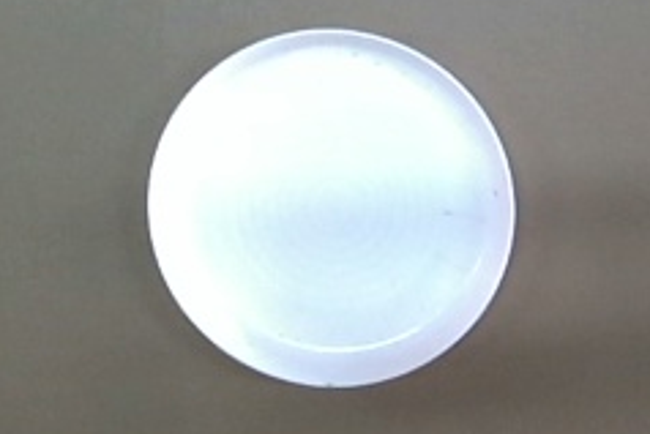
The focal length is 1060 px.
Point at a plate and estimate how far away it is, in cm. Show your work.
Pixel: (331, 208)
Edge pixels: (148, 208), (514, 208)
Span in the image = 514 - 148 = 366 px
True span: about 18.6 cm
Depth = focal length * true span / span in the image = 1060 * 18.6 / 366 = 53.9 cm
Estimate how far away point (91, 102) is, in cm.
54.0
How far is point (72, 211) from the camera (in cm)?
55.1
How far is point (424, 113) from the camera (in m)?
0.541
